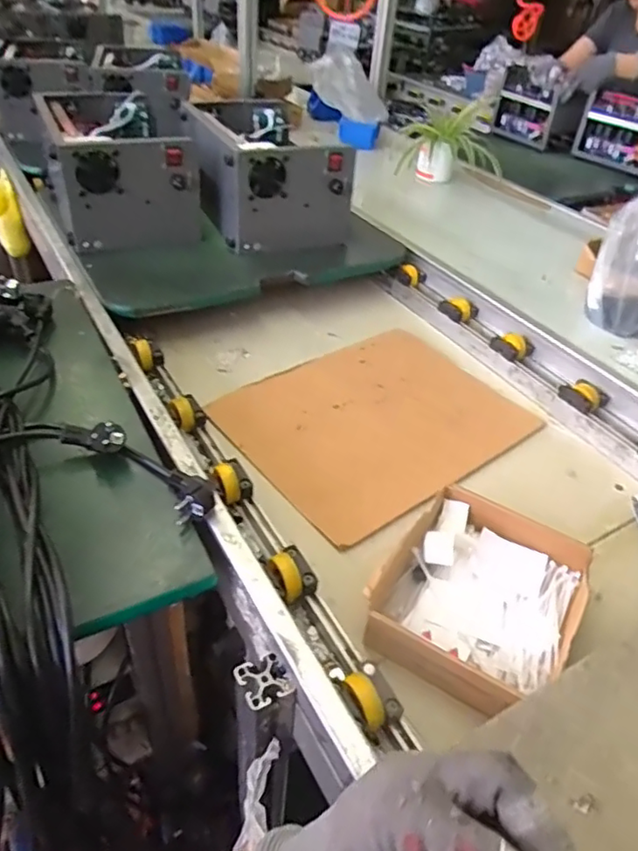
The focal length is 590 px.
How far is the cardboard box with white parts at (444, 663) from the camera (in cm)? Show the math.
Opposite edges: (382, 567), (567, 659)
Actual size: about 22.0 cm
Apparent size = sqrt((567 - 382)^2 + (659 - 567)^2) = 207 px
Distance from the camera = focal length * actual size / apparent size = 590 * 22.0 / 207 = 62.7 cm
